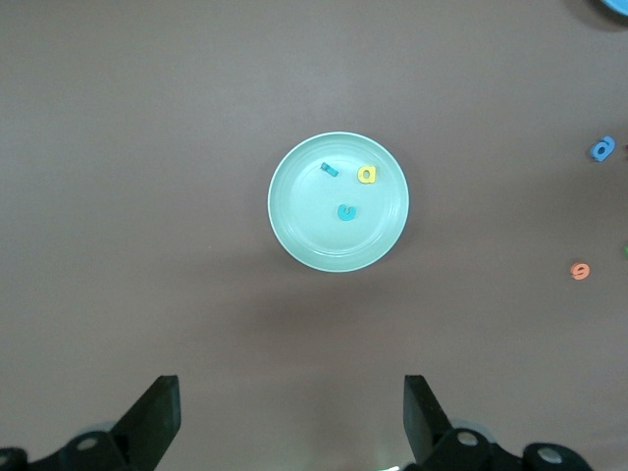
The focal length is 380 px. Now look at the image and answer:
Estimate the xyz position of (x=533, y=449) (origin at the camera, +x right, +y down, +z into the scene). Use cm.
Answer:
(5.7, 5.5, 9.9)

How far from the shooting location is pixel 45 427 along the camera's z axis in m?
0.617

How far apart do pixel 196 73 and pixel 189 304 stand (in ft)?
1.099

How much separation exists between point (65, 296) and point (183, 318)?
180mm

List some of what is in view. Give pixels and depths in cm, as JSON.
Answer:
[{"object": "green plate", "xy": [294, 221], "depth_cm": 55.1}]

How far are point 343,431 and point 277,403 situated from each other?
12.3 cm

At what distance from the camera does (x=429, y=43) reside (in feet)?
1.693

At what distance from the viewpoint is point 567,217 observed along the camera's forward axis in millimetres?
573

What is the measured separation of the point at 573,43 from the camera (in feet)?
1.713

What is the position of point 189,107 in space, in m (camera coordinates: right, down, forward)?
(-0.176, -0.183, 0.523)

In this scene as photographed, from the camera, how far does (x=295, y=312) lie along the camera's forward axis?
1.935 ft

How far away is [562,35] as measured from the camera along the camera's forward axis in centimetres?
52.0

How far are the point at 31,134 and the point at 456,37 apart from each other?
0.602m

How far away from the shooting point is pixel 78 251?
560 mm

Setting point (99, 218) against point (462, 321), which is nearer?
point (99, 218)

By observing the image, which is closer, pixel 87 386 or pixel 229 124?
pixel 229 124

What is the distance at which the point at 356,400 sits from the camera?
24.60 inches
